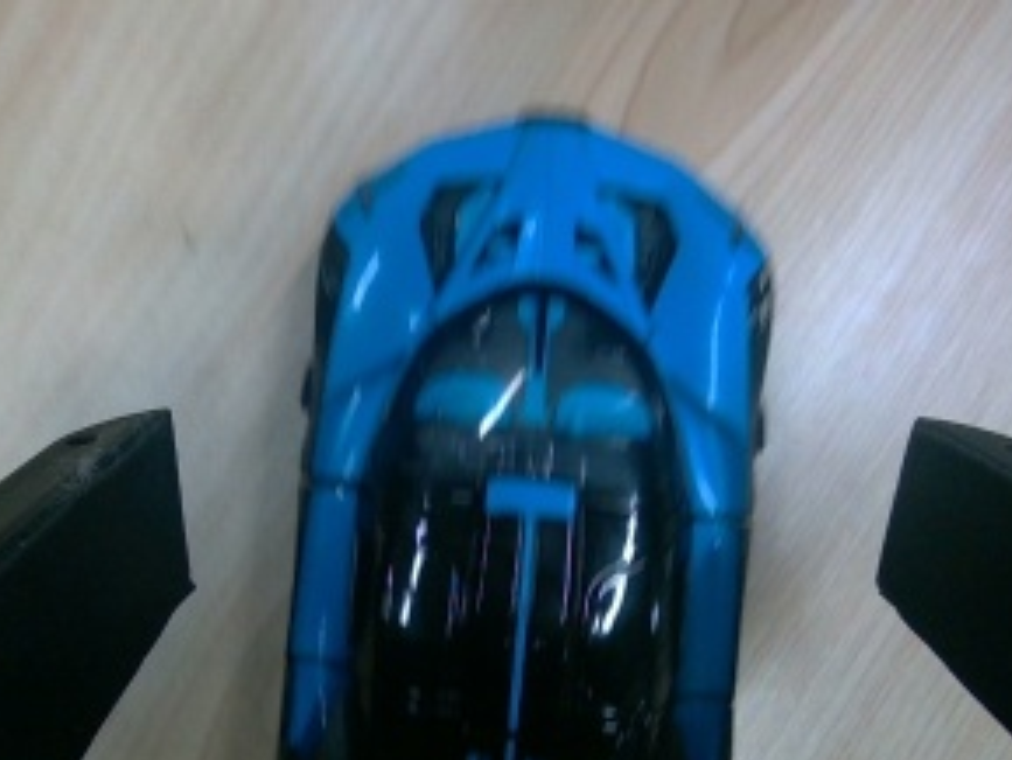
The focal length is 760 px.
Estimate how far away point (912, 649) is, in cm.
12.4
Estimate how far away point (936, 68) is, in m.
0.136
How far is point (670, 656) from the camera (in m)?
0.101
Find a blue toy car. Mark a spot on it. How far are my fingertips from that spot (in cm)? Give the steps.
Where the fingertips would meet: pixel (531, 464), depth ≈ 11.2 cm
Blue toy car: pixel (530, 390), depth ≈ 10.5 cm
Forward = object depth - fingertip depth = 10.5 - 11.2 = -0.7 cm
Right of the fingertips ≈ -0.1 cm
Down from the fingertips ≈ -1.1 cm
Distance = √(forward² + right² + down²) = √((-0.7)² + (-0.1)² + (-1.1)²) = 1.3 cm
